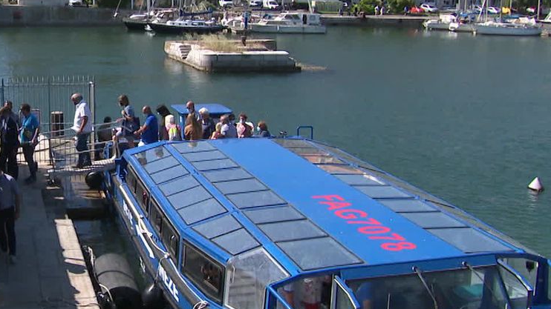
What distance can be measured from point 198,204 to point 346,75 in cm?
3901

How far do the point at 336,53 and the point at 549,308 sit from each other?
180ft

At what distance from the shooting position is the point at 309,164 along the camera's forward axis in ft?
41.9

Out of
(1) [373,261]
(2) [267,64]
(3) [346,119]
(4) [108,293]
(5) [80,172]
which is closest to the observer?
(1) [373,261]

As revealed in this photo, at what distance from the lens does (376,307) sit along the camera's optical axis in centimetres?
881

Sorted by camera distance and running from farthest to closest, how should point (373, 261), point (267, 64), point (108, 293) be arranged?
point (267, 64) → point (108, 293) → point (373, 261)

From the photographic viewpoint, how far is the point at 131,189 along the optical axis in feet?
48.3

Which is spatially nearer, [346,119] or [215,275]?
[215,275]

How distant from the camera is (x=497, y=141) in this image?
97.4 ft

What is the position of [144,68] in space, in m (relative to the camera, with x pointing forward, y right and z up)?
(49.05, -8.32, 5.48)

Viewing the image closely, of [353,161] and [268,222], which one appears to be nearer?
[268,222]

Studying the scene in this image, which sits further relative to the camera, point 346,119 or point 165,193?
point 346,119

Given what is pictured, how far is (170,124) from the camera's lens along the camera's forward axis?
18.0 meters

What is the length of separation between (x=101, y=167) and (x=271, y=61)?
32607 mm

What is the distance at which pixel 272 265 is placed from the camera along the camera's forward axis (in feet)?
30.1

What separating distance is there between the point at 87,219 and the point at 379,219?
8517mm

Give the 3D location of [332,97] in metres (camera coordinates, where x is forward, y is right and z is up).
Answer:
(39.97, 2.81, 2.88)

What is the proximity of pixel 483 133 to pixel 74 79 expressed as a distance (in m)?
21.6

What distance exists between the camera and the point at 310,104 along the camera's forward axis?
3775 centimetres

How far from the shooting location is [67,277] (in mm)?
11678

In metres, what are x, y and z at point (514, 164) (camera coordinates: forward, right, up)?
(25.77, 7.46, -0.30)

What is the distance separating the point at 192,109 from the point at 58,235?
16.1 ft

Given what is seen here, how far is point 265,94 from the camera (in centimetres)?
4066
